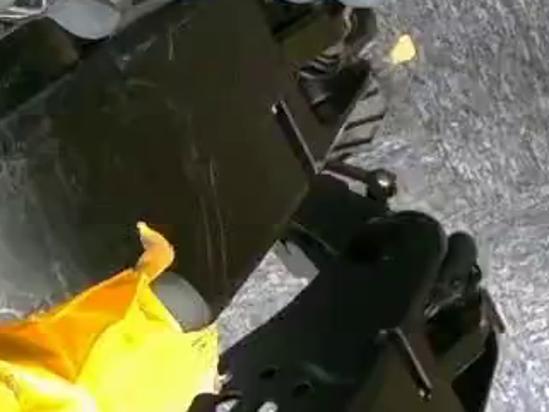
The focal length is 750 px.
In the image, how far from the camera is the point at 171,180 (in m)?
0.234

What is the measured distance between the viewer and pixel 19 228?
196mm

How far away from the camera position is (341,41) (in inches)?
12.77

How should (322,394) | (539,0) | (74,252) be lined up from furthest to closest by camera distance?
(539,0) > (322,394) > (74,252)

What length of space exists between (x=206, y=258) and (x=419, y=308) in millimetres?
149

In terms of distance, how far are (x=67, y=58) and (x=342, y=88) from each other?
148 millimetres

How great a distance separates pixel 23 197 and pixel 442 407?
0.237 m

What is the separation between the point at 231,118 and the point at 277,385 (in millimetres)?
138

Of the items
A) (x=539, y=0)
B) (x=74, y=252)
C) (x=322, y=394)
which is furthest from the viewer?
(x=539, y=0)

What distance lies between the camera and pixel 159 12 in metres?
0.240

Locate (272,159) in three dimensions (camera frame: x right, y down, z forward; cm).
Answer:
(-0.1, -1.7, 27.6)

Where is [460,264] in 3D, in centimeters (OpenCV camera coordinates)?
(9.5, 2.9, 39.5)

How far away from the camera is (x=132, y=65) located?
225mm

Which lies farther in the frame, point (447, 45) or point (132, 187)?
point (447, 45)

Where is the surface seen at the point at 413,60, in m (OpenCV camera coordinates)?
(0.131, -0.140, 0.723)

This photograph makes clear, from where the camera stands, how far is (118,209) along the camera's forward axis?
0.713ft

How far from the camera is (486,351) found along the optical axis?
406 millimetres

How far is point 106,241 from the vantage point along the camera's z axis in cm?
21.4

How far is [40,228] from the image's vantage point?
199mm

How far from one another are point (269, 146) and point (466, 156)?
1.737 feet

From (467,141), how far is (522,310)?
218 millimetres

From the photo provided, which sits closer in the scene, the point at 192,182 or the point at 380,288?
the point at 192,182
